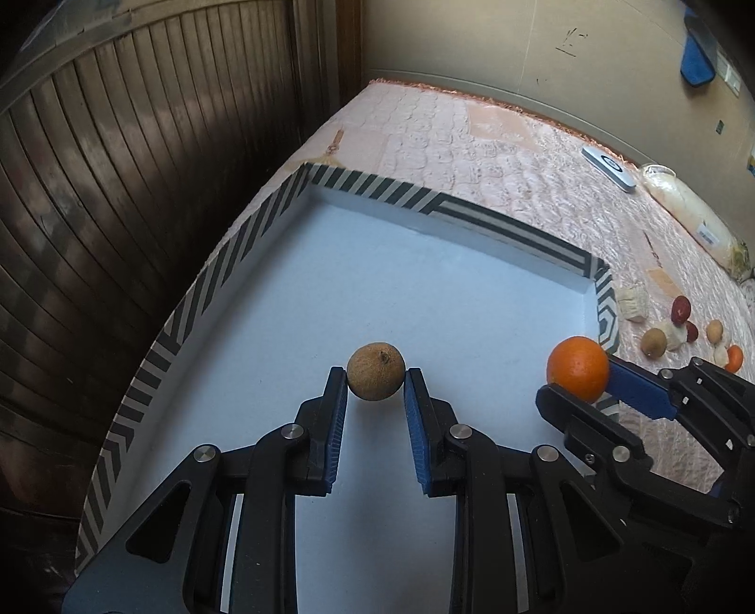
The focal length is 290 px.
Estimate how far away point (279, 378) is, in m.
0.141
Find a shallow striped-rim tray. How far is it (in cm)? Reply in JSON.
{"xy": [264, 222], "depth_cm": 16.6}
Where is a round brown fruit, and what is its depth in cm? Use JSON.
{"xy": [376, 371], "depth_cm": 11.1}
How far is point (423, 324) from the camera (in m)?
0.159
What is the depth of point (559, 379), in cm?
10.0
